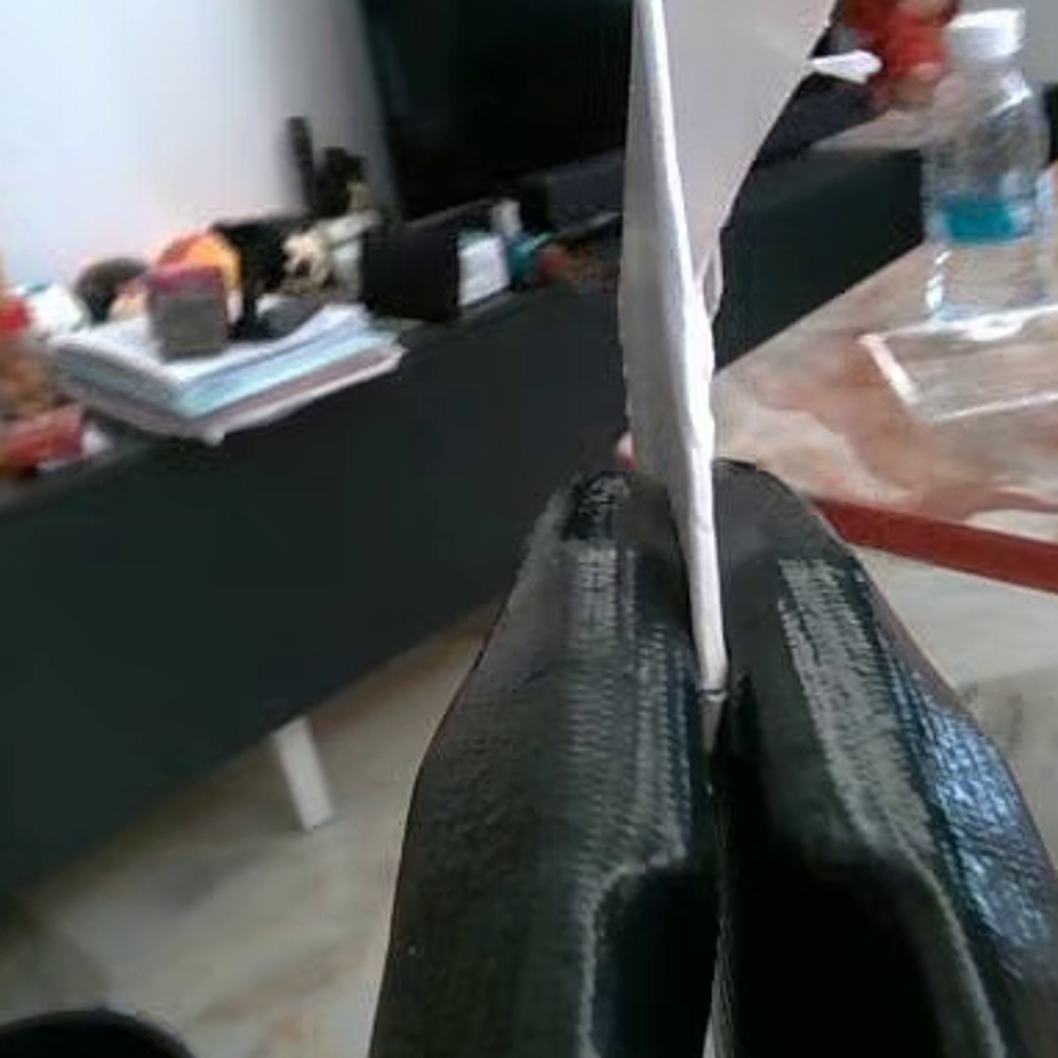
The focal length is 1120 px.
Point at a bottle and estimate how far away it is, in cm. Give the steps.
Location: (987, 184)
Edge pixels: (988, 12), (988, 311)
Span in the image = 311 - 12 = 299 px
Physical span ≈ 12.8 cm
Depth = focal length × physical span / span in the image = 1120 × 12.8 / 299 = 47.9 cm
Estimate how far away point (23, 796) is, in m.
0.953
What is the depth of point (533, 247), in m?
1.287
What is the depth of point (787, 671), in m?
0.064
